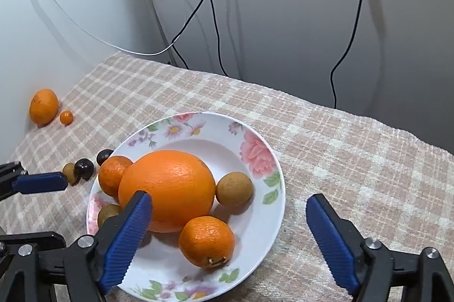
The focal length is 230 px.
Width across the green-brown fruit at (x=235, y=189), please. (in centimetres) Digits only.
3.0
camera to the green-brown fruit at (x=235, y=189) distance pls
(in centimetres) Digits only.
17.0
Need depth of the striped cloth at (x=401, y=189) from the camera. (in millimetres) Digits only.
165
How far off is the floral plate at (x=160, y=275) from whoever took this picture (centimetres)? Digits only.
14.7
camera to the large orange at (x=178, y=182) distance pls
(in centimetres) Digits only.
15.0
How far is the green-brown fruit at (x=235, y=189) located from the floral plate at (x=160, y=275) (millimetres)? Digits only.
91
